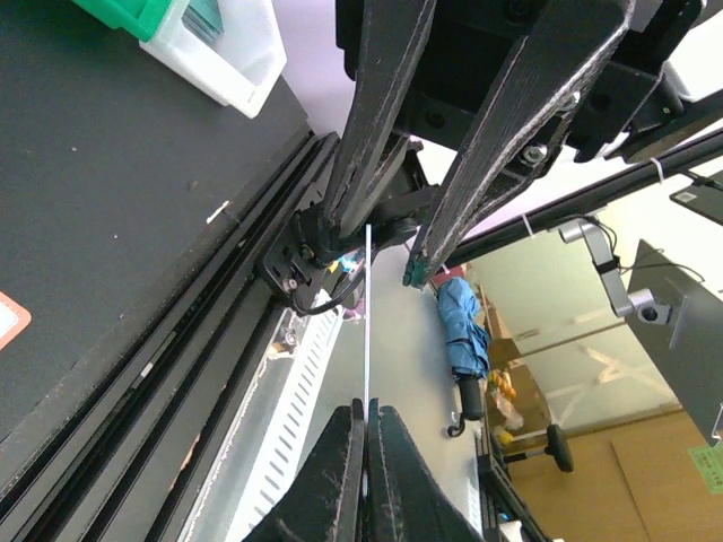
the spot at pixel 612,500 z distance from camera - 303.5cm
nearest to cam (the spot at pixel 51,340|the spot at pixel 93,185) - The spot at pixel 51,340
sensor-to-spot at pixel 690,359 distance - 75.8cm
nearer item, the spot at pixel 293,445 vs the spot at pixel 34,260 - The spot at pixel 34,260
